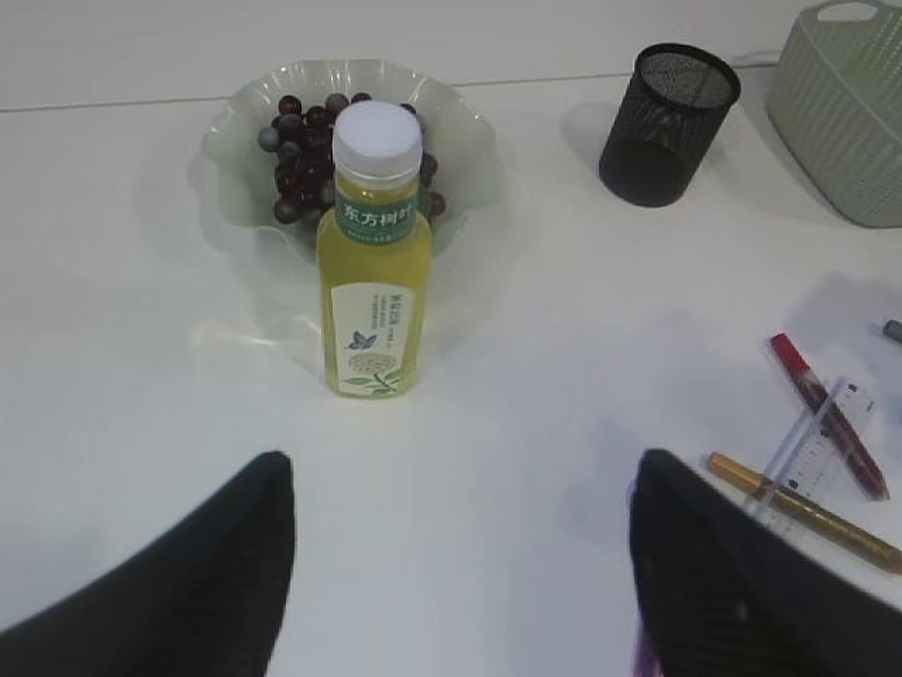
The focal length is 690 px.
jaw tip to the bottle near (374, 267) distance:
24 centimetres
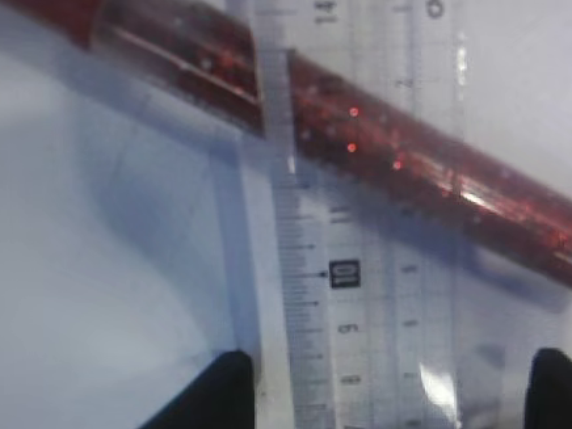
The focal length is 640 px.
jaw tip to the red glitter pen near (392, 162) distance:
5 centimetres
